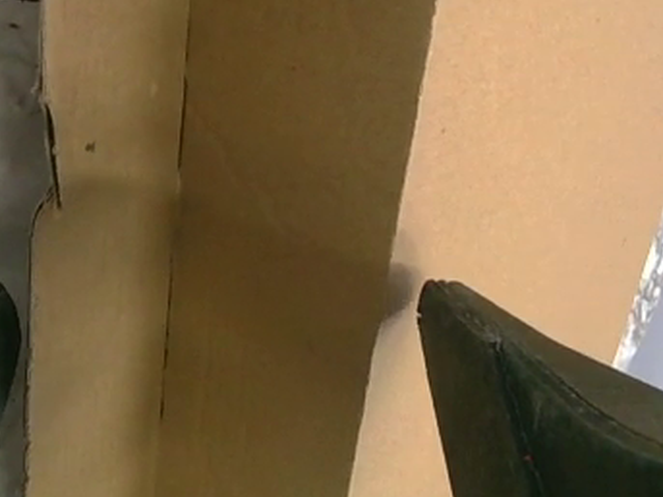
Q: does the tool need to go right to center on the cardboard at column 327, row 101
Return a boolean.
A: true
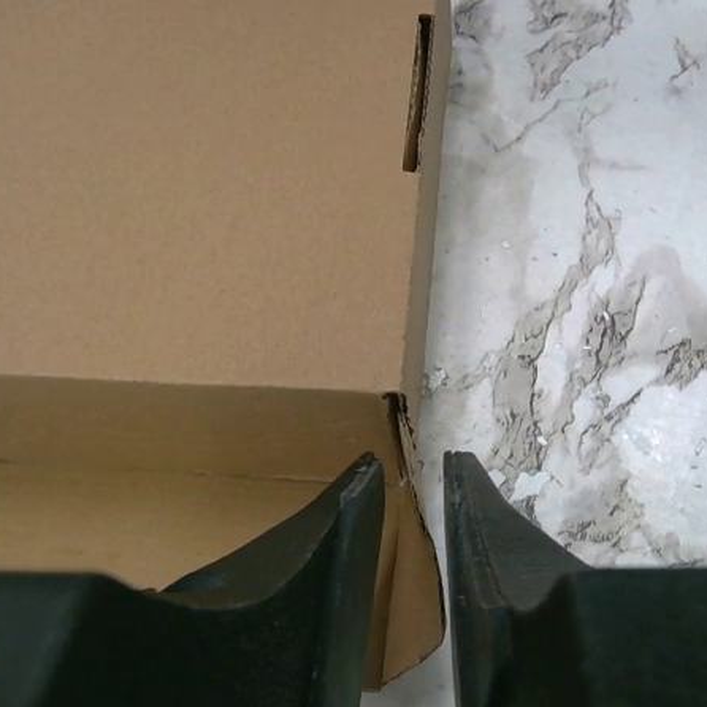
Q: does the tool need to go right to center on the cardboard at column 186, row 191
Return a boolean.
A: false
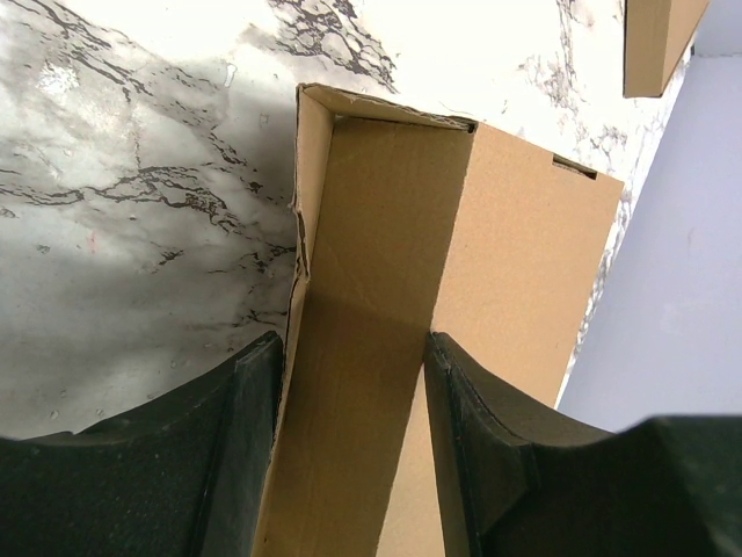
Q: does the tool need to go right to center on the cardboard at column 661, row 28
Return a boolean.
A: true
